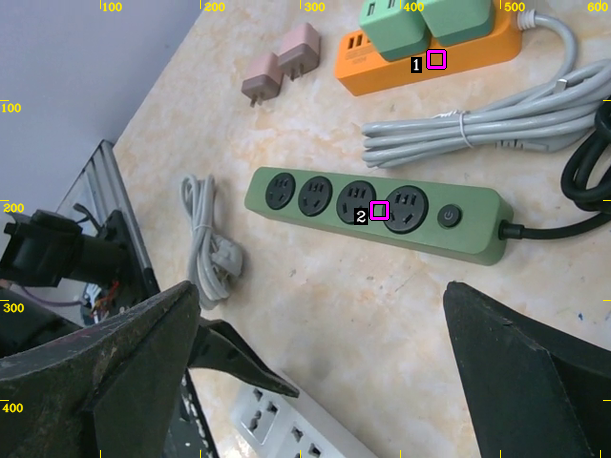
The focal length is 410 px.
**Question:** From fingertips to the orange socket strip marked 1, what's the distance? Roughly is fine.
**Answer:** Estimated at 25 cm.

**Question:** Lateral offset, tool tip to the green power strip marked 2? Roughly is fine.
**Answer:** Something like 4 cm to the right.

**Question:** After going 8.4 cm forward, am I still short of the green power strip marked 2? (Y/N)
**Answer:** Y

